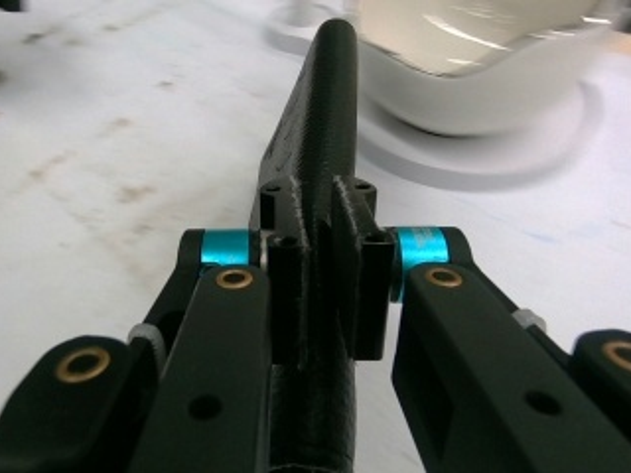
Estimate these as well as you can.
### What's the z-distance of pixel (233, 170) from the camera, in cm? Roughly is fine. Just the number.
27

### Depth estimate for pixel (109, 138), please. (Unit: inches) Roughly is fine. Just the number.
11

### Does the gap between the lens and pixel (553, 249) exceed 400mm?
no

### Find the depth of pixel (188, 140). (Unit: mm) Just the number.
287

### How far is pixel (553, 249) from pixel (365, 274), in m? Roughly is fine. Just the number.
0.18

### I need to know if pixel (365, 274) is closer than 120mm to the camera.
yes

